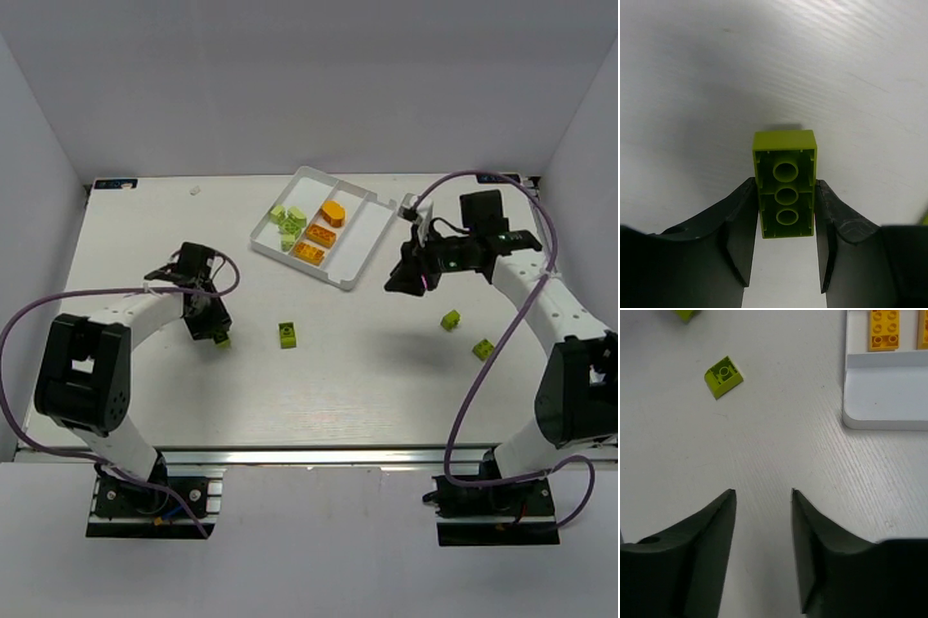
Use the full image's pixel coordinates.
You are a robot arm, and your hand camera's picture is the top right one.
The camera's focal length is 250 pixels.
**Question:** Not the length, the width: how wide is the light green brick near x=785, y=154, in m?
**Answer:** 0.030 m

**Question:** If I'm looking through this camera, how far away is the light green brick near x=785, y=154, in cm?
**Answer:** 12.9 cm

